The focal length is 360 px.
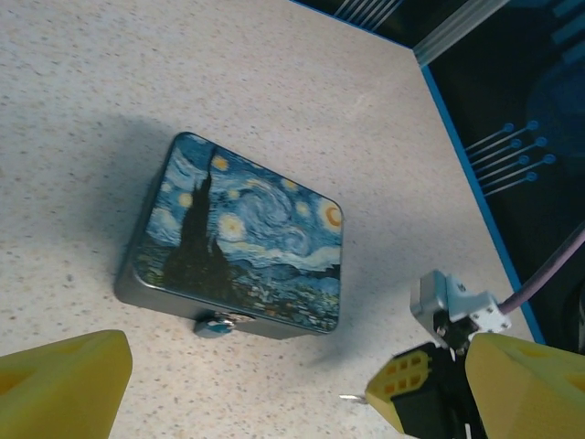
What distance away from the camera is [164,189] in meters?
0.253

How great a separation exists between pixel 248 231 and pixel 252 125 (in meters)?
0.194

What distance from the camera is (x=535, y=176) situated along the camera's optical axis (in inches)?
27.18

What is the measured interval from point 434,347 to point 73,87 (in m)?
0.387

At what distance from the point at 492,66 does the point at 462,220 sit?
35.1 cm

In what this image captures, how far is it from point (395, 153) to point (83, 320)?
0.508 meters

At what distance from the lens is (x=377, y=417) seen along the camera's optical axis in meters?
0.384

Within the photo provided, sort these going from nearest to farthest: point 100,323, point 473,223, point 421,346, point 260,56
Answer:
point 100,323 < point 421,346 < point 260,56 < point 473,223

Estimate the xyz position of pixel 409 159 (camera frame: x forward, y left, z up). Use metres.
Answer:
(0.619, -0.203, 0.104)

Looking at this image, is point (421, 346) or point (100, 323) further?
point (421, 346)

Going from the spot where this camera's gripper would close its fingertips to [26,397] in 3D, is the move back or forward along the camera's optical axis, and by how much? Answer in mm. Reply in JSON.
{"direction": "back", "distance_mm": 33}

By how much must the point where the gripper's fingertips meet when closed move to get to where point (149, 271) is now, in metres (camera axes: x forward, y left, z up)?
(0.134, 0.093, 0.001)

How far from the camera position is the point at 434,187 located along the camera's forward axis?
0.639 metres

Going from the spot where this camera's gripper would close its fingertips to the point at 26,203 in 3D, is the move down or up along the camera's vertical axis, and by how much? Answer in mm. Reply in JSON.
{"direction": "up", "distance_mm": 46}

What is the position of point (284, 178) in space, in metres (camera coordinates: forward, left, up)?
(0.325, 0.007, 0.037)

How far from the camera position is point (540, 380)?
0.218 feet

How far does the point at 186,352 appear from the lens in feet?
0.969

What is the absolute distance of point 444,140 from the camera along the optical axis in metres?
0.730

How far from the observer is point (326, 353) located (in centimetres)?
37.6

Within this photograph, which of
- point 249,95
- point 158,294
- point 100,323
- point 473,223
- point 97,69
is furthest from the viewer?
point 473,223

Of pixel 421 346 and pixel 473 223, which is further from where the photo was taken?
pixel 473 223

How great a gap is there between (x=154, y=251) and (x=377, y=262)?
319mm

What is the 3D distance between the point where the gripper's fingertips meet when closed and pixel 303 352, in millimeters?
286

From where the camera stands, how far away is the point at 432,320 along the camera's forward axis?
23.7 centimetres

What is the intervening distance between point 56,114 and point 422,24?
74.8 centimetres

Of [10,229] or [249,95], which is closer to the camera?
[10,229]

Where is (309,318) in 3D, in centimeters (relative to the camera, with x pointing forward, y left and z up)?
(28.8, -1.4, -8.1)
